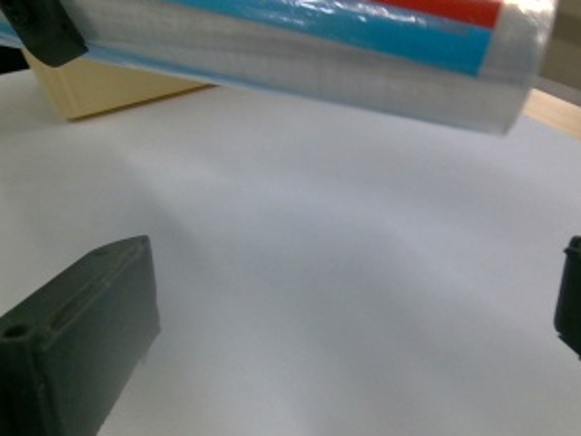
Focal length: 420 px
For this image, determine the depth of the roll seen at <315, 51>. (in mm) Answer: approx. 152 millimetres
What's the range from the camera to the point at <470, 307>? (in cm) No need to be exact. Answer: approx. 22 centimetres
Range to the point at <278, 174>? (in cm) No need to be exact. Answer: approx. 32 centimetres
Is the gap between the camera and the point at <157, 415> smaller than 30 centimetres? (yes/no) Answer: yes
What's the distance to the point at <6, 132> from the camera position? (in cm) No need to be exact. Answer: approx. 39 centimetres
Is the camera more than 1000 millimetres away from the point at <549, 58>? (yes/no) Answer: yes
